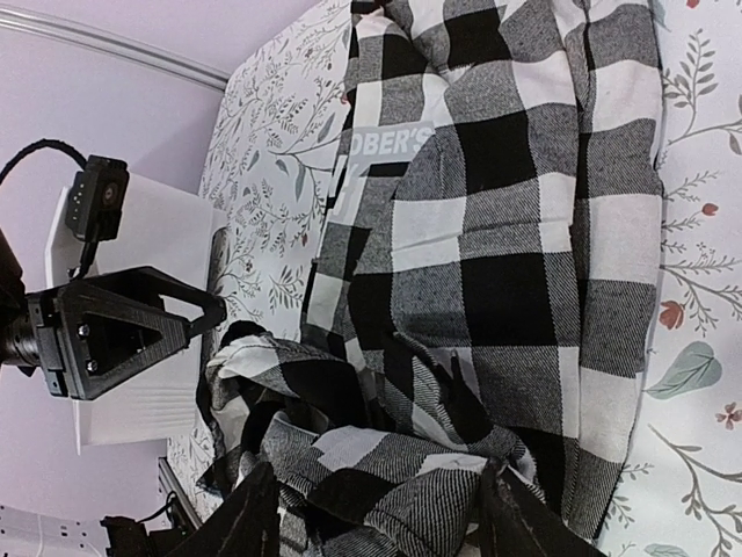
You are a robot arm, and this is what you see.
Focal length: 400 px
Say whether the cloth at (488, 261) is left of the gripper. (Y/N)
N
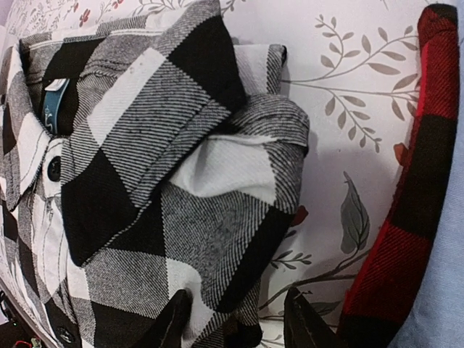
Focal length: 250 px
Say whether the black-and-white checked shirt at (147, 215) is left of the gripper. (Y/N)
Y
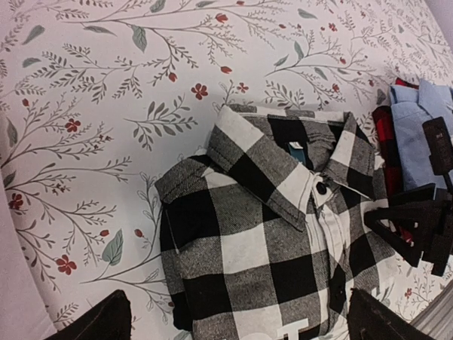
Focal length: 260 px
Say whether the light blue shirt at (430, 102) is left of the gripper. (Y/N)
N
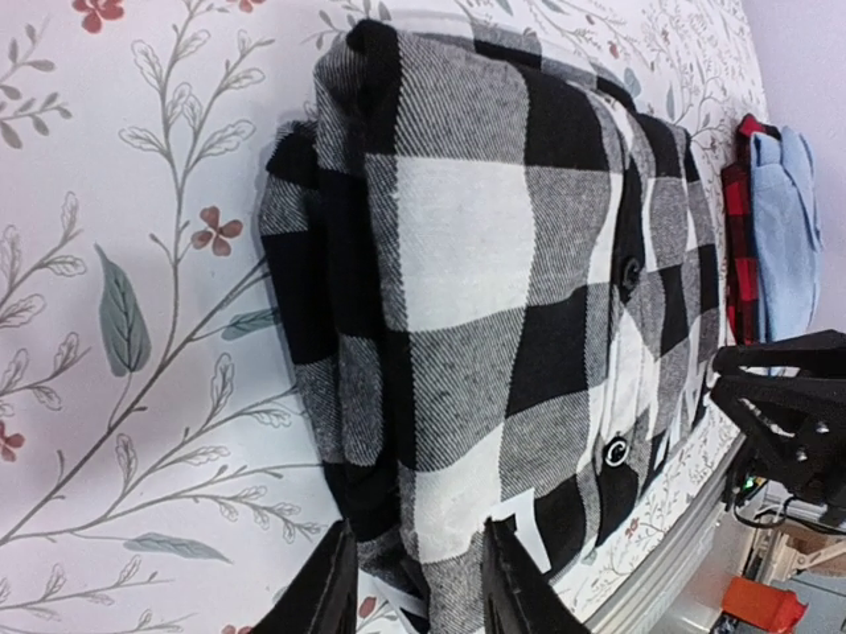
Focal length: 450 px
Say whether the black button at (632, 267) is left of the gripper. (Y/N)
N
